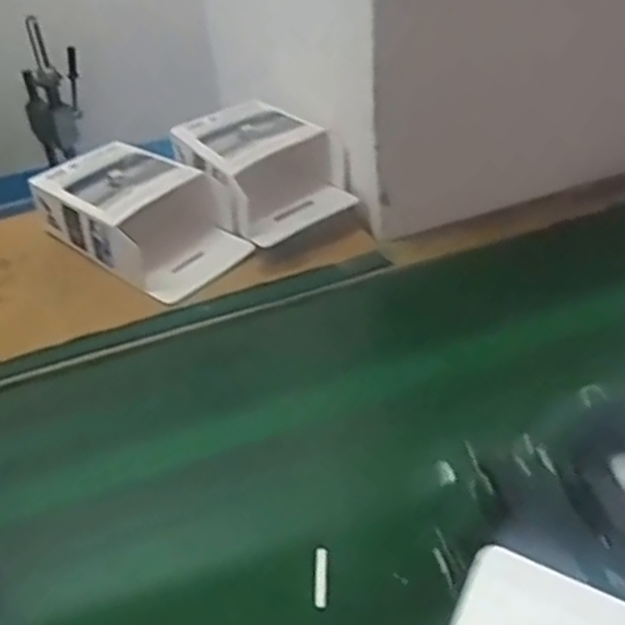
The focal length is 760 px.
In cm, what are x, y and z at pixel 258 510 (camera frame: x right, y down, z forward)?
(-4.2, 15.4, 59.3)

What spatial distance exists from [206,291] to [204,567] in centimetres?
33.9

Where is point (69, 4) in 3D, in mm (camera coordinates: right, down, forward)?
(-762, -965, 2349)

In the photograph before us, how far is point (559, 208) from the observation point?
930mm

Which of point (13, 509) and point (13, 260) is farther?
point (13, 260)

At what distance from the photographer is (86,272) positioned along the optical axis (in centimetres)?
85.9

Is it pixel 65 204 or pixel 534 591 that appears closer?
pixel 534 591

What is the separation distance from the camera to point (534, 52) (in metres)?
1.438

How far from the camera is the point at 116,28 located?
240.5 cm

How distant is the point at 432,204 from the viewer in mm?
1622

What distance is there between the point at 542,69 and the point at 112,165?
92.1 cm

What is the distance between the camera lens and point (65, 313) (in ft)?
2.684

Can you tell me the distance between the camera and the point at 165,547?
570 millimetres

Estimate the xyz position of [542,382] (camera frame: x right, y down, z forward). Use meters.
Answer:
(0.220, 0.067, 0.744)

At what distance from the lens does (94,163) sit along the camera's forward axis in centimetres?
92.9

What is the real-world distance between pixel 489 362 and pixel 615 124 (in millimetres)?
1007

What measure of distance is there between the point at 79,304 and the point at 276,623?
44.1 cm

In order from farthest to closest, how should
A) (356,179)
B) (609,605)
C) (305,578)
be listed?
(356,179)
(305,578)
(609,605)

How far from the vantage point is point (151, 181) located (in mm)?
871

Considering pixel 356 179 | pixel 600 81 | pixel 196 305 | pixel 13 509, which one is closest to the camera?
pixel 13 509

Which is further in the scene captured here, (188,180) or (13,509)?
(188,180)

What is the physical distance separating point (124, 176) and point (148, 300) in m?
0.178

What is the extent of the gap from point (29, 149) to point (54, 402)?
2243mm
